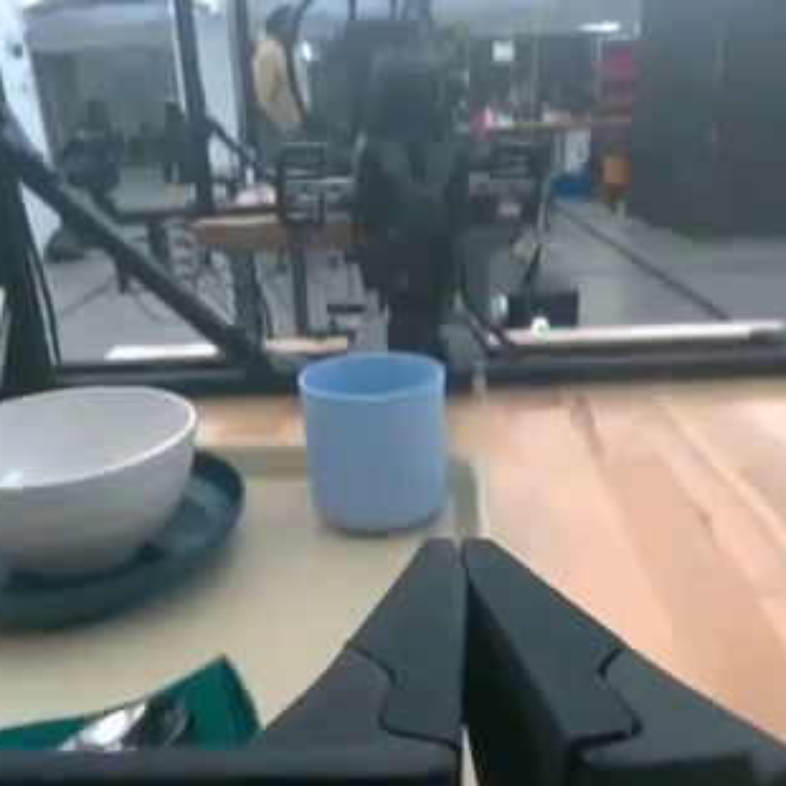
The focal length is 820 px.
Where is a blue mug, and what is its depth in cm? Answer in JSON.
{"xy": [363, 508], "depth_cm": 48.0}
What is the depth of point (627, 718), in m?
0.062
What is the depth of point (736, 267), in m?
4.838
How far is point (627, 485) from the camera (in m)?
0.546
